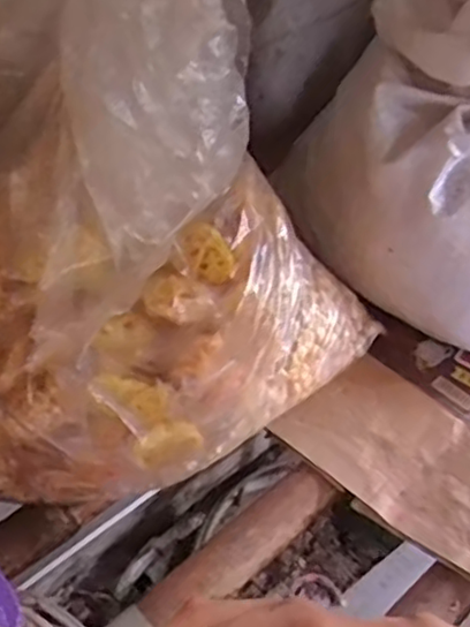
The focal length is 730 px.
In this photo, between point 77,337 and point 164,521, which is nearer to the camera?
point 77,337

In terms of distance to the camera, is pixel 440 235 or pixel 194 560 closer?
pixel 194 560

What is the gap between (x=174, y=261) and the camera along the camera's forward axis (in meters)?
0.590

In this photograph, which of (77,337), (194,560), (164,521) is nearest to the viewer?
(77,337)

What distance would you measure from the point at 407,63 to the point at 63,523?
0.585 m

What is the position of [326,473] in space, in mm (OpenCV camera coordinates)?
(95, 166, 735)

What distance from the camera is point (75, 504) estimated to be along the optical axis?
68.7cm

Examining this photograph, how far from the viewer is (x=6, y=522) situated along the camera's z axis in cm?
71.2

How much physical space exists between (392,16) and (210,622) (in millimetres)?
687

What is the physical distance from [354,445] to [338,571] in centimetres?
100.1

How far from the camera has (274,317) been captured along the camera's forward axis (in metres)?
0.634

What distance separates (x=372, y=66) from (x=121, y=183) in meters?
0.403

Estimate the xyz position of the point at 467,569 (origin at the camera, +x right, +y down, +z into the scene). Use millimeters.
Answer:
(215, 238, 644)

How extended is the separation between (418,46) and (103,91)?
0.445 metres

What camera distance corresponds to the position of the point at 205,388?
571 mm

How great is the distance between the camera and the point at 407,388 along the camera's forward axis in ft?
2.624

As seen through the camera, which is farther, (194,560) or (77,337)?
(194,560)

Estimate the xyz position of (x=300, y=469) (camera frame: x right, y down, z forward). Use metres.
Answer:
(0.068, 0.164, 0.739)

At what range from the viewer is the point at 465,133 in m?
0.727

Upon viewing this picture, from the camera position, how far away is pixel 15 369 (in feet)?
1.934

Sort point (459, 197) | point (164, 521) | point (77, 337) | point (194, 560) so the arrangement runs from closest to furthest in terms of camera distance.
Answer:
1. point (77, 337)
2. point (194, 560)
3. point (459, 197)
4. point (164, 521)

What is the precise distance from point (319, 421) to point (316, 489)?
0.077 metres

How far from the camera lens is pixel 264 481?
1.261 m
